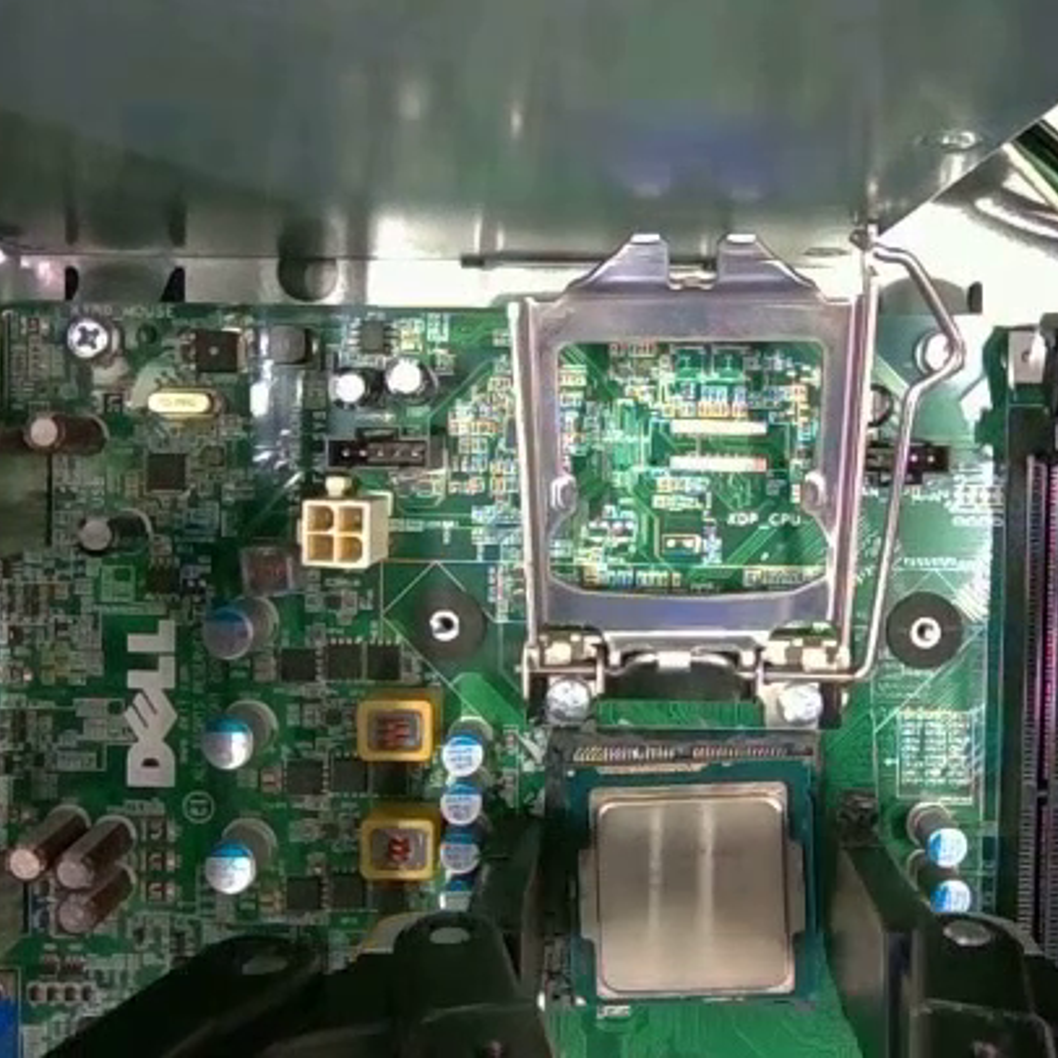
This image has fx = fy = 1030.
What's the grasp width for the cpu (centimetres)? The width across the cpu works out to 3 cm.
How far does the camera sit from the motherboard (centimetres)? In this image, the depth of the motherboard is roughly 16 cm.
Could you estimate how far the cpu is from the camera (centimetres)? Along the camera's viewing axis, the cpu is 15 cm out.
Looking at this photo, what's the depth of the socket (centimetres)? The range from the camera to the socket is 16 cm.
